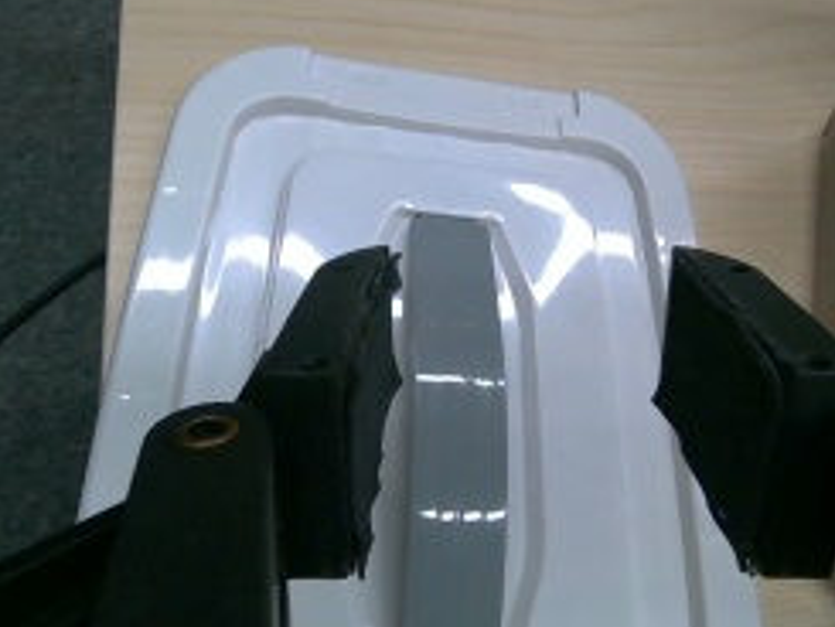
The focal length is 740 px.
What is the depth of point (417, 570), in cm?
17.5
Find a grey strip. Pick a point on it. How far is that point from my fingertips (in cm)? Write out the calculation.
Where the fingertips would meet: pixel (533, 321), depth ≈ 11.4 cm
Grey strip: pixel (451, 315), depth ≈ 20.4 cm
Forward = object depth - fingertip depth = 20.4 - 11.4 = 9.0 cm
Right of the fingertips ≈ -1.5 cm
Down from the fingertips ≈ 0.4 cm
Total distance = √(forward² + right² + down²) = √(9.0² + (-1.5)² + 0.4²) = 9.1 cm
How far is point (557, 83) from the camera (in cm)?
27.8
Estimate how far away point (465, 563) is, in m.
0.178
